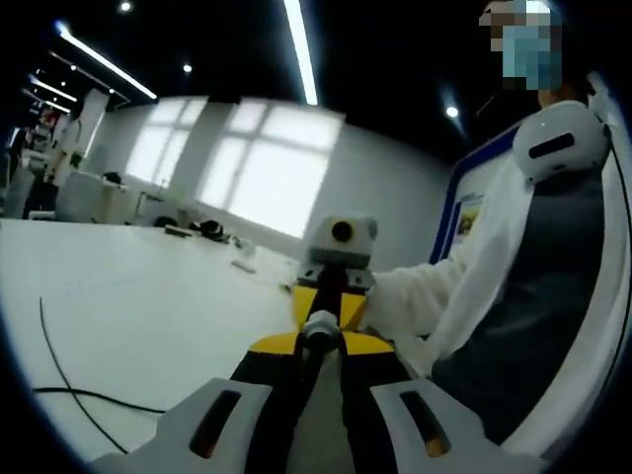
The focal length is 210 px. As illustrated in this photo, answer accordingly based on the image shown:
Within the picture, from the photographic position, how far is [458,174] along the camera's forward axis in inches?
84.37

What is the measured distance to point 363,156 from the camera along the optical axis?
8.217ft

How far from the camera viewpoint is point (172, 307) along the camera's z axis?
47.2 cm

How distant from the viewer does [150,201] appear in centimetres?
129.0

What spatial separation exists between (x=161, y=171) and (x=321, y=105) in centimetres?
266.9

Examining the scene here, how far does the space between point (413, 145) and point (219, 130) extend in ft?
9.046

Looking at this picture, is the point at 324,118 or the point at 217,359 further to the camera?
the point at 324,118

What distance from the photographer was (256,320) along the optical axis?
636 mm

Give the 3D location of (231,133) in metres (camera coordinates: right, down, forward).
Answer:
(-1.235, -1.486, 2.507)

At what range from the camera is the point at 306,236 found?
8.357 feet

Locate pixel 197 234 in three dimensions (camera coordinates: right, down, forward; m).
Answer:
(-0.964, -0.036, 1.457)

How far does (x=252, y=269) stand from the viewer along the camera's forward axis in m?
1.166

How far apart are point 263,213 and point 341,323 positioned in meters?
2.532

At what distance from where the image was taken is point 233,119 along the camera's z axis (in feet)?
8.194

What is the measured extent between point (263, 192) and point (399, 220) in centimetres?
176.3

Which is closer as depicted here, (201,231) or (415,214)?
(201,231)

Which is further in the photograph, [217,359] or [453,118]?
[453,118]

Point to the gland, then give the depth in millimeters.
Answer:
(322,328), 107 millimeters
